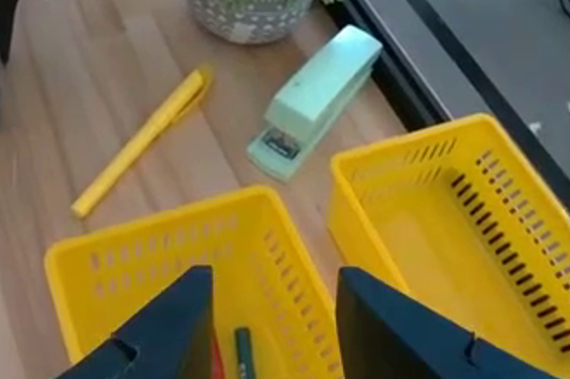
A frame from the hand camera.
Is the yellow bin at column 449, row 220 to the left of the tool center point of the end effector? no
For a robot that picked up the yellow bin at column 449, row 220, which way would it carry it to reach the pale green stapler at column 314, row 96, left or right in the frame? left
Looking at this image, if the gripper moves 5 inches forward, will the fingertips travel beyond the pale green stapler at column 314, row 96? no
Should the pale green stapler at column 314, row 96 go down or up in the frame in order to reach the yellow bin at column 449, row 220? down
